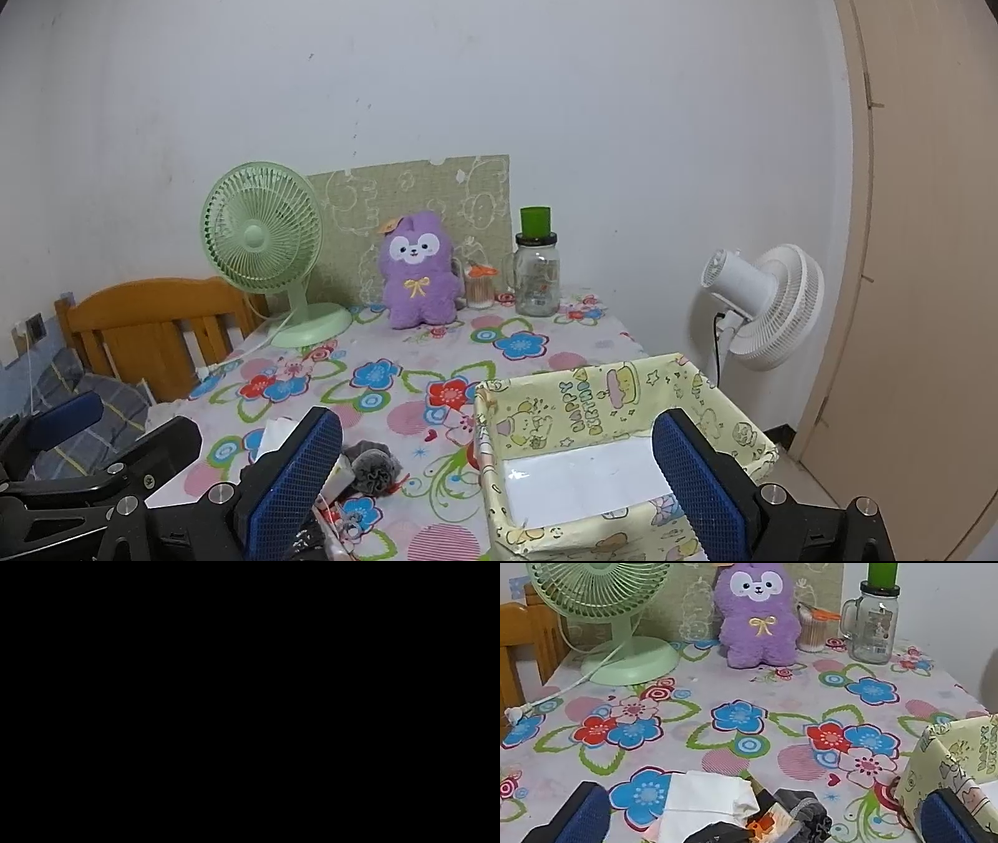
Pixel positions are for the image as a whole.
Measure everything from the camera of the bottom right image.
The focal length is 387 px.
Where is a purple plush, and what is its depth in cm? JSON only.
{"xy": [758, 611], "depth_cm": 62.8}
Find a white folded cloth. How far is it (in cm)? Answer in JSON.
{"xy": [698, 806], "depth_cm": 28.9}
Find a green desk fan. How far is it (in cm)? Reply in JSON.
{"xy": [602, 565], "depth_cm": 44.9}
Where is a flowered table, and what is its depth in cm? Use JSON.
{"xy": [792, 715], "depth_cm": 51.6}
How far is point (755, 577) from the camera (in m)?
0.650
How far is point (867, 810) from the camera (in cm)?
35.7
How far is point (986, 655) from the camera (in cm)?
88.6
